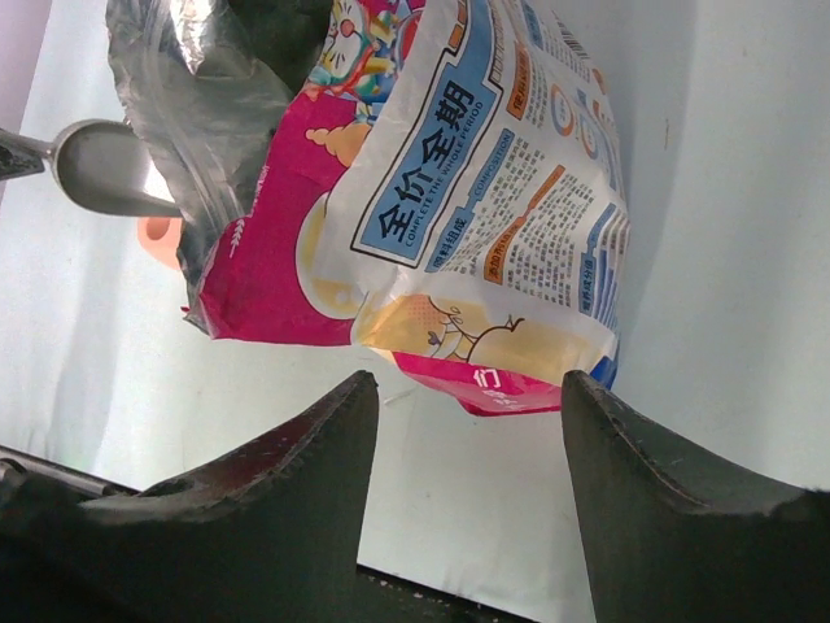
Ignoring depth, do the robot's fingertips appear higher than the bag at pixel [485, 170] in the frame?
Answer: no
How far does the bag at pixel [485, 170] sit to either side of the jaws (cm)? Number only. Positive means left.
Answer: -0.7
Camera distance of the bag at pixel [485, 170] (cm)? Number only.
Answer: 23.4
